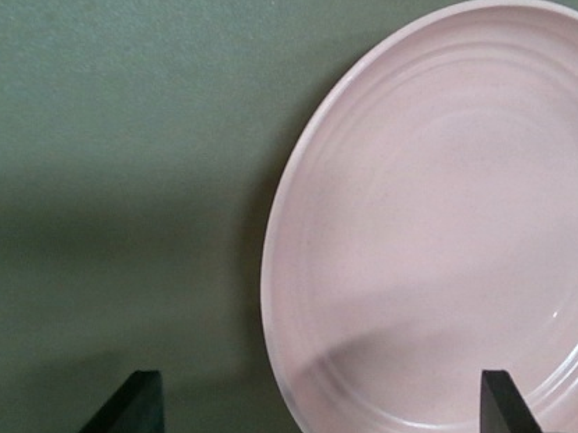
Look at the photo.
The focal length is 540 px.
Query: Do we move right or left to line up with the pink plate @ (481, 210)? Tell me briefly.
Result: Right!
Query: How far forward until the jaws are level with the pink plate, in centimeters? Tell me briefly.
Result: Around 6.3 cm forward.
